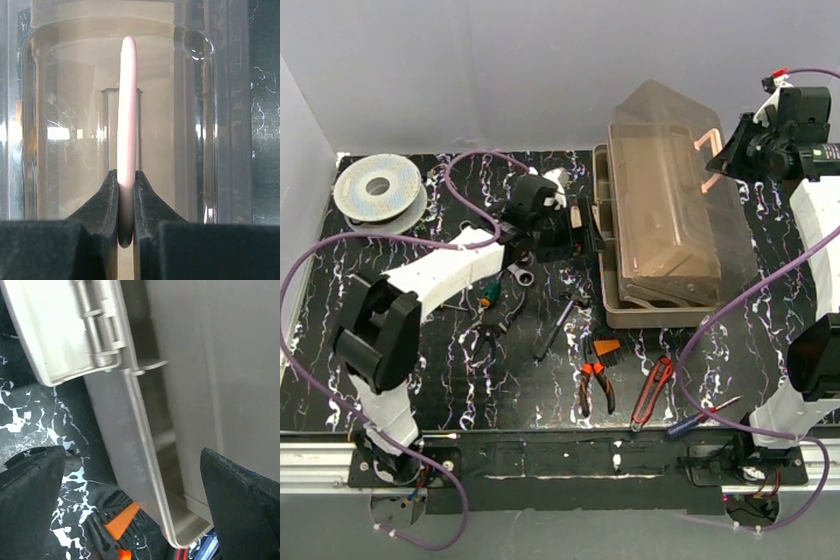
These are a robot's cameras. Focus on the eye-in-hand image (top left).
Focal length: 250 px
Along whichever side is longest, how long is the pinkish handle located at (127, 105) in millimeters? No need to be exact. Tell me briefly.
I'd guess 93 mm.
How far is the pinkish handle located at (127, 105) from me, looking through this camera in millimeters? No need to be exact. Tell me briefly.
Roughly 102 mm.
